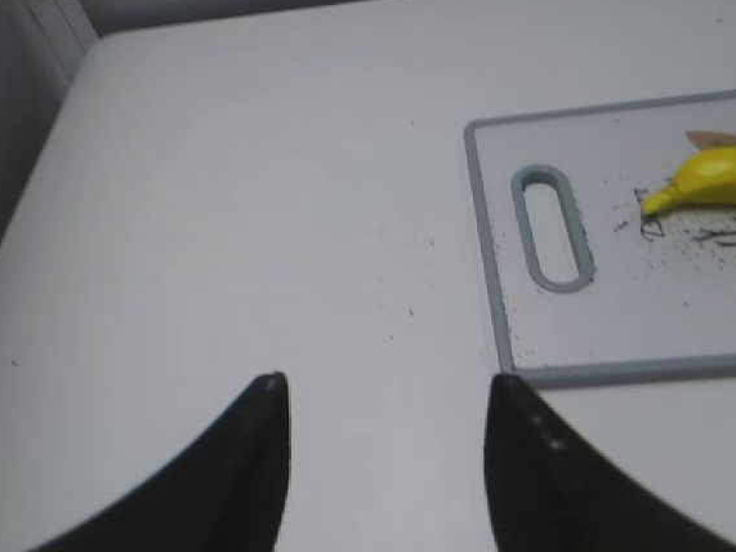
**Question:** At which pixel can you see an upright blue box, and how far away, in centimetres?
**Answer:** No upright blue box in view.

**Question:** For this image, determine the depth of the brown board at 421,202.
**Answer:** Not in frame.

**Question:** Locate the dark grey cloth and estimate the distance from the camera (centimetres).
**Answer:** No dark grey cloth visible.

**Question:** Distance of the spot at pixel 525,254 from the lens?
**Answer:** 41.6 centimetres.

**Question:** The spot at pixel 173,338 vs the spot at pixel 674,430, which is nearer the lens?
**Answer:** The spot at pixel 674,430.

